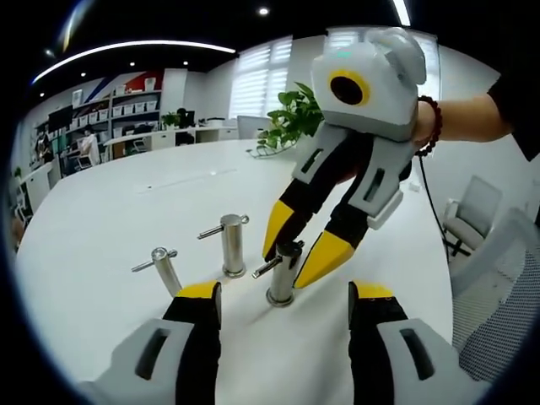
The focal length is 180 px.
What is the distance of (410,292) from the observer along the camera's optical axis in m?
0.159

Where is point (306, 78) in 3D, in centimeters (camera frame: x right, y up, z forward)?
(43.4, 212.1, 242.3)

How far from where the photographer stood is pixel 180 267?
0.556 feet

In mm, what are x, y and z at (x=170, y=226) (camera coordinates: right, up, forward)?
(-166, -33, 231)

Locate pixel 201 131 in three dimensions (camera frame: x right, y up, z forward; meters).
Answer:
(-1.729, 1.598, 3.376)

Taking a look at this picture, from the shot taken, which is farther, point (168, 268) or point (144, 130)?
point (144, 130)

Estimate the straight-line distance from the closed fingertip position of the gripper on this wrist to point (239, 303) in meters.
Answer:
0.061

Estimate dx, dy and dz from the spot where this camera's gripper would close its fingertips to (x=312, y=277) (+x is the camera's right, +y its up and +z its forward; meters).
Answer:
(0.018, 0.010, -0.004)

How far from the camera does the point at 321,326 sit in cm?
12.9

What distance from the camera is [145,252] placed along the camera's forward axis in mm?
174

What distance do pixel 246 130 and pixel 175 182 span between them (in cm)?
142.4

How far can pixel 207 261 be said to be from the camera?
0.186 m

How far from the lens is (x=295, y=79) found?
2565 mm

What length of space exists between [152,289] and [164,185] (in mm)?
307

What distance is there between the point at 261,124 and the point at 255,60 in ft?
9.728

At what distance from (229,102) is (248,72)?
1.014 metres

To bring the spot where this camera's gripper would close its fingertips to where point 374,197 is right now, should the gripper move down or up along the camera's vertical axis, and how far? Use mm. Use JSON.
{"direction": "up", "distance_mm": 63}

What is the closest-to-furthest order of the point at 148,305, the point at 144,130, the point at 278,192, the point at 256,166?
1. the point at 148,305
2. the point at 278,192
3. the point at 256,166
4. the point at 144,130

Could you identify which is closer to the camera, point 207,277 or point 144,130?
point 207,277

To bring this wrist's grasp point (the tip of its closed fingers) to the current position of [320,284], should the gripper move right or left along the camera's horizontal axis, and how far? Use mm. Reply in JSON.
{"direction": "right", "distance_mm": 39}

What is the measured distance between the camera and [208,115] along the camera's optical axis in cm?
476.0

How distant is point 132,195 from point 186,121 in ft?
11.908

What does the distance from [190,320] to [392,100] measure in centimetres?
15.4

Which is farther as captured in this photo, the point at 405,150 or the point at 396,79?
the point at 405,150

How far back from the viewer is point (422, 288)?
0.531 ft

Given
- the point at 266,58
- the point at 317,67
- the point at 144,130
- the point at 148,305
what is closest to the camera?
the point at 317,67

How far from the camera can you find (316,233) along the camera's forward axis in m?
0.265
